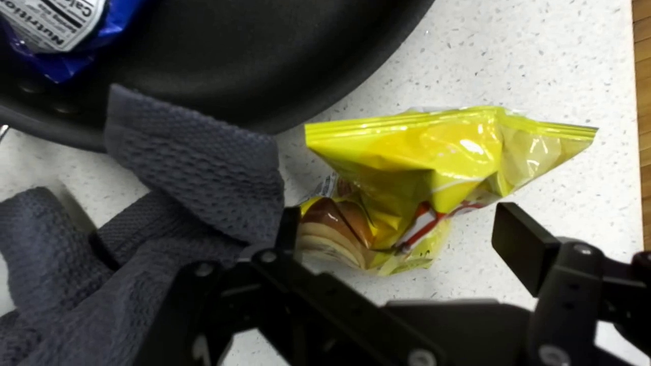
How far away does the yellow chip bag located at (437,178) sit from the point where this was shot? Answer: ~14 cm
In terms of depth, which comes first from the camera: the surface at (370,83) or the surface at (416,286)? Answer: the surface at (370,83)
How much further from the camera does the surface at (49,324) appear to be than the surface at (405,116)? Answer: ~4 cm
